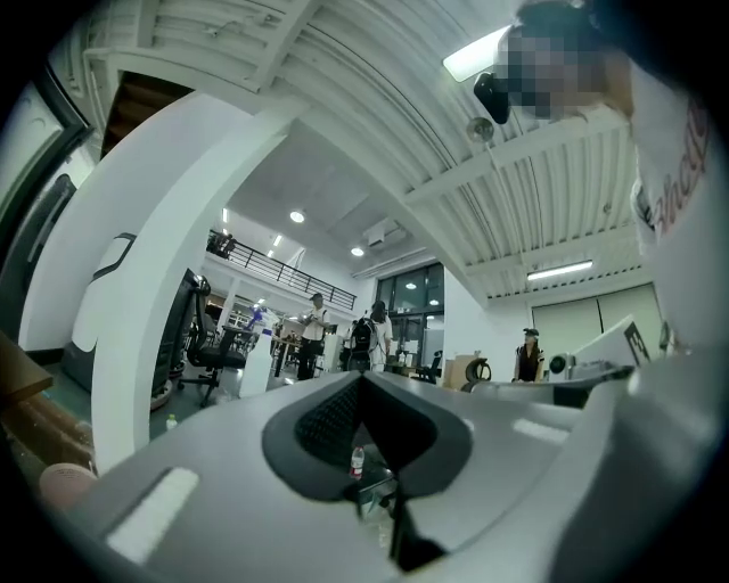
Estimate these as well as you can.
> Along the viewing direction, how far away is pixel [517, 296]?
339 cm.
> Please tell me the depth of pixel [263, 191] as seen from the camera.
491 cm.
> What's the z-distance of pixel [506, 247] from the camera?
217 cm.
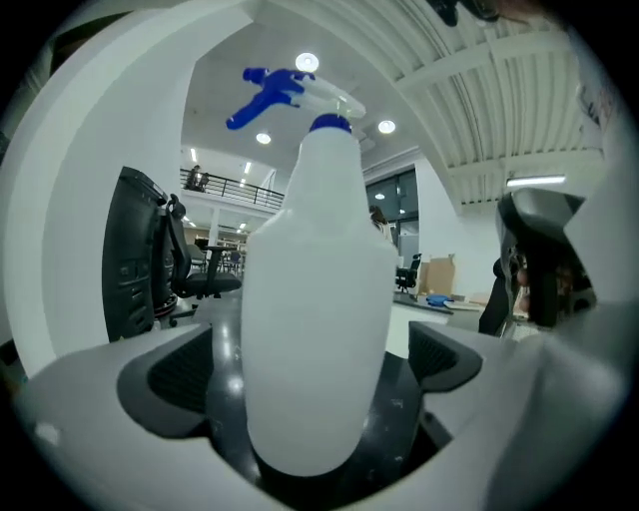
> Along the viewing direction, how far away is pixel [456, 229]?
315 cm.
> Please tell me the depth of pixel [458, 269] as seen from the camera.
305 cm.
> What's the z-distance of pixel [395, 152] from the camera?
429 cm.
